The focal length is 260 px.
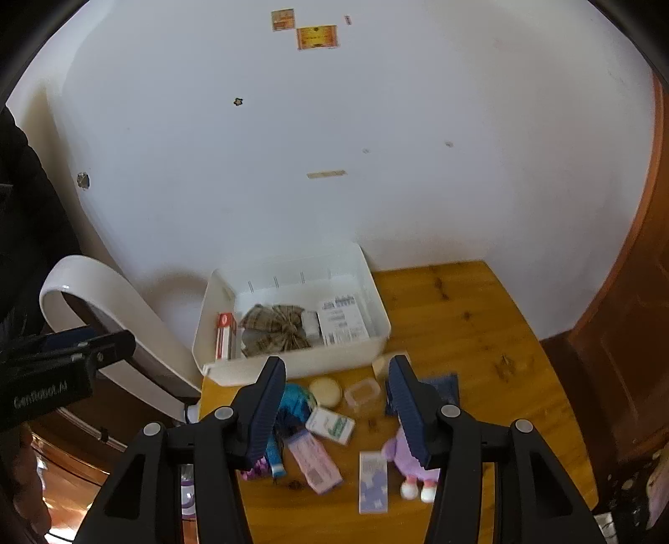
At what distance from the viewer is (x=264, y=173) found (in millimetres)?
395

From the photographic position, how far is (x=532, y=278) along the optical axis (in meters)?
0.63

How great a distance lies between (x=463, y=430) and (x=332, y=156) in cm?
42.4

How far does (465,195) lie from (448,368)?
340 millimetres

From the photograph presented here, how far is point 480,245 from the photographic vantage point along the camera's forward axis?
1.772ft

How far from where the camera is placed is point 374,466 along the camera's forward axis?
27.7cm

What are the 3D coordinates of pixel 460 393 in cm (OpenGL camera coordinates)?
(20.7, -16.2, -35.9)

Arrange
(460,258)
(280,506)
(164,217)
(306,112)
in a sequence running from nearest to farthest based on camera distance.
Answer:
(280,506) → (306,112) → (164,217) → (460,258)

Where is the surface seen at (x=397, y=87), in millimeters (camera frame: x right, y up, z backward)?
(101, 322, -300)

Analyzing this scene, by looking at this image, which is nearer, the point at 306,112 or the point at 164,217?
the point at 306,112

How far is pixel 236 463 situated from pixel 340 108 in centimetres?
43.7

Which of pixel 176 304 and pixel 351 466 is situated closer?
pixel 351 466

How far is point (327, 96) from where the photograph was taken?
316 millimetres

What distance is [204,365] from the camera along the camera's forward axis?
1.179 feet

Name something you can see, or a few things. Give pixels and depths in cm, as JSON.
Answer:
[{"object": "white-and-green box", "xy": [330, 425], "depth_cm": 32.7}, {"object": "lavender patterned card", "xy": [373, 481], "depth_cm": 26.2}, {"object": "round cream disc", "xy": [324, 391], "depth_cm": 38.3}]

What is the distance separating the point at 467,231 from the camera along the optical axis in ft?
1.68

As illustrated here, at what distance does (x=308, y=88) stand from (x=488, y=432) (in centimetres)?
44.1

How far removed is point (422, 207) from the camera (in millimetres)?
468
